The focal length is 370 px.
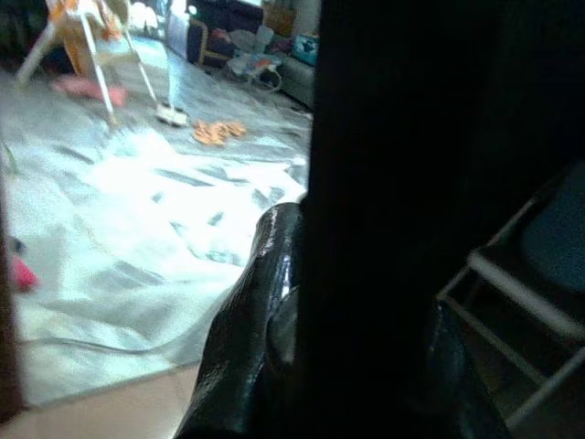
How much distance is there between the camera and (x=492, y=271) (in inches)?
42.64

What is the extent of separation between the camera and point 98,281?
1117 millimetres

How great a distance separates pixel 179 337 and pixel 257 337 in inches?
42.54

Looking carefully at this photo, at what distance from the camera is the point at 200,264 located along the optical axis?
132.2cm

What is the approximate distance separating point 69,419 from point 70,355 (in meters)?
0.153

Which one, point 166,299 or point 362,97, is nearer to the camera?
point 362,97

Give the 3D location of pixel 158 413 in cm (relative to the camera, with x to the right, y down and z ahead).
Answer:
(-32.1, 45.6, 86.6)

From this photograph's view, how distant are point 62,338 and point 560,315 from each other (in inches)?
50.45

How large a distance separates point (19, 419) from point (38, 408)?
0.113 ft

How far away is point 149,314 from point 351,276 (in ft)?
3.731

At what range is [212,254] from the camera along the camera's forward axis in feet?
4.562

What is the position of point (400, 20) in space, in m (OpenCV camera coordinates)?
(0.015, -0.028, 0.052)

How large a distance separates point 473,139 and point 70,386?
104.9 cm

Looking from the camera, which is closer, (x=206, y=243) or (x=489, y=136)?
(x=489, y=136)

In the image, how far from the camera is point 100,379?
34.90 inches

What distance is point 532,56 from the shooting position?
5.1 centimetres

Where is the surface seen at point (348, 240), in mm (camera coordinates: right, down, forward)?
(9, 3, 61)

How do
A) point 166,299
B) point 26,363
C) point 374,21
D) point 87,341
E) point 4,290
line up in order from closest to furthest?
point 374,21, point 4,290, point 26,363, point 87,341, point 166,299

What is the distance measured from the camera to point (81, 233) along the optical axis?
4.137ft

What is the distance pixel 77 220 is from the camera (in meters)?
1.304

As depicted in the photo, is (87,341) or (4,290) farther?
(87,341)

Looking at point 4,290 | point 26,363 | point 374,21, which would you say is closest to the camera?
point 374,21

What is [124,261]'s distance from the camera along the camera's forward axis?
121.9cm
